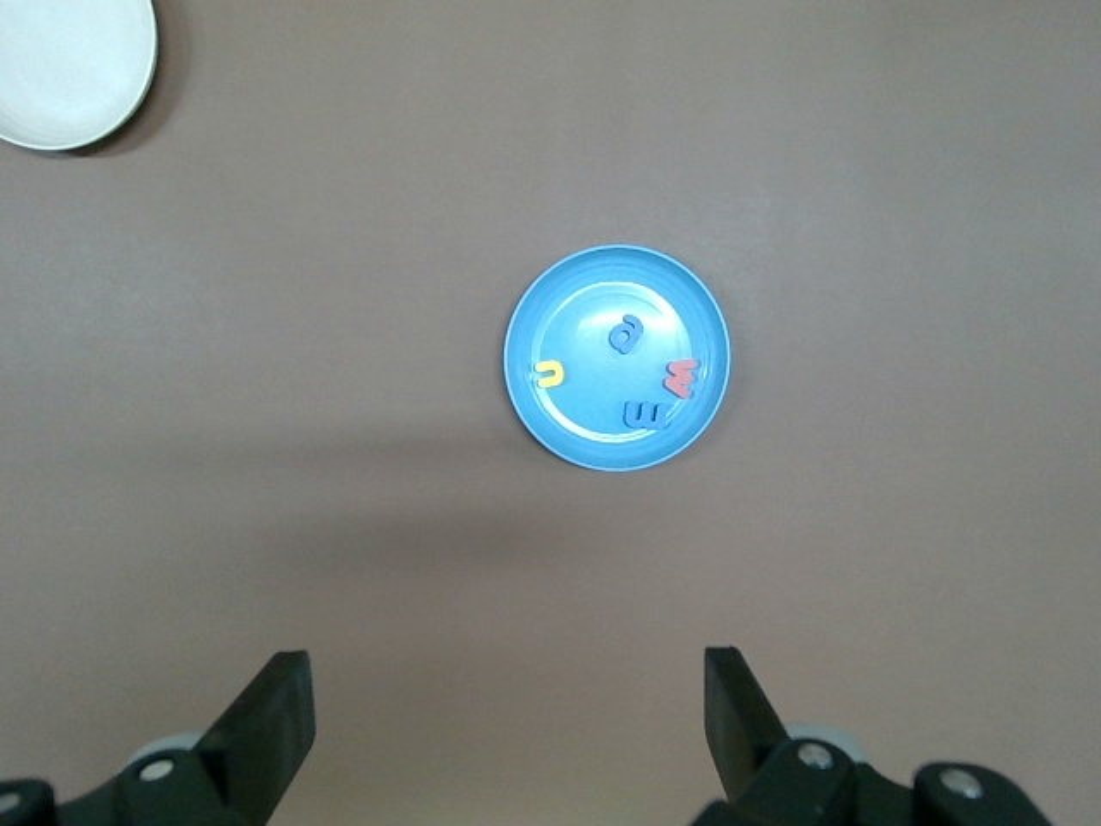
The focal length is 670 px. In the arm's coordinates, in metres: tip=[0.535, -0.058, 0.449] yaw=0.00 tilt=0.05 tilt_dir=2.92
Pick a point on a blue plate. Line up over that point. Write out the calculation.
Blue plate: pixel (585, 439)
Spot straight below the gripper: (563, 431)
Offset right in the picture ≈ 0.020 m
Offset up in the picture ≈ -0.008 m
Picture right, in the arm's axes = (cos(yaw), sin(yaw)) = (cos(0.00), sin(0.00)) = (1.000, 0.000)
Picture up, in the arm's axes = (-sin(yaw), cos(yaw)) = (0.000, 1.000)
Move = offset right × picture right + offset up × picture up = 0.020 × (1.000, 0.000) + (-0.008) × (0.000, 1.000) = (0.020, -0.008) m
New position = tip + move = (0.535, -0.058) + (0.020, -0.008) = (0.555, -0.066) m
Length of the move = √(0.020² + (-0.008)²) = 0.022 m
Lined up before moving (within 0.02 m)? 0.022 ≥ 0.02, so no
